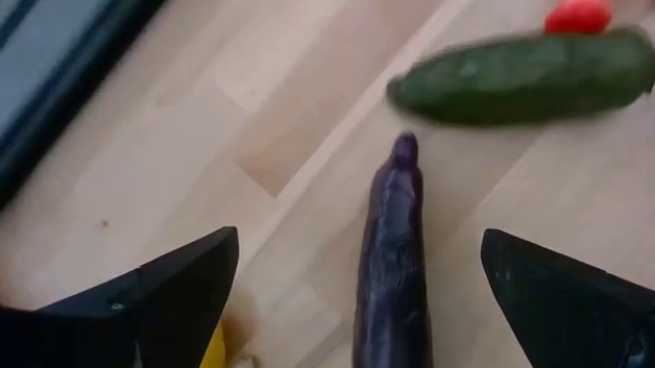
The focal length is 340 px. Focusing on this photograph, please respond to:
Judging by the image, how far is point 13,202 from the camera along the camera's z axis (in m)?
0.24

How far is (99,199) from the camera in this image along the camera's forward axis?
0.741 feet

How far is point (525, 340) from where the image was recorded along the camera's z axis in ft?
0.28

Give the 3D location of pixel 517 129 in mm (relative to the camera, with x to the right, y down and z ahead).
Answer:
(105, -30, 184)

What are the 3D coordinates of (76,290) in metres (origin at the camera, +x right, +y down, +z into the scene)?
(-0.169, 0.072, 0.227)

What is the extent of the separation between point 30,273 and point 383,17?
291 millimetres

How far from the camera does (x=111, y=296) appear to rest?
6.2cm

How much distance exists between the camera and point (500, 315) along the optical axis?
0.598 ft

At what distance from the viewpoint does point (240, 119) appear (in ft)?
0.69

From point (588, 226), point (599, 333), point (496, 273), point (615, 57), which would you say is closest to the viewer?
point (599, 333)

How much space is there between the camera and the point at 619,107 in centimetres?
16.3

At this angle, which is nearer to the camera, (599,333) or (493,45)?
(599,333)

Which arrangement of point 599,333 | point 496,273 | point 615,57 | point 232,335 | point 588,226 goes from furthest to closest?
point 232,335 → point 588,226 → point 615,57 → point 496,273 → point 599,333

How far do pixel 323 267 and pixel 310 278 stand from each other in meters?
0.01

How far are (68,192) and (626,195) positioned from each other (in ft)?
1.12

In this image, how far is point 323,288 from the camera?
19.9 centimetres

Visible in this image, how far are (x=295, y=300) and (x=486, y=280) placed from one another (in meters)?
0.11

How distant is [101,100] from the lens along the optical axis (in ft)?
0.75

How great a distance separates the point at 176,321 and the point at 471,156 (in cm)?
16.8

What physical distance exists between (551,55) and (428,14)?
71 millimetres

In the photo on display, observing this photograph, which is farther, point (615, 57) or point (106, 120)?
point (106, 120)

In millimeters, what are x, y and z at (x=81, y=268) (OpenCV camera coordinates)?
(-166, 57, 227)
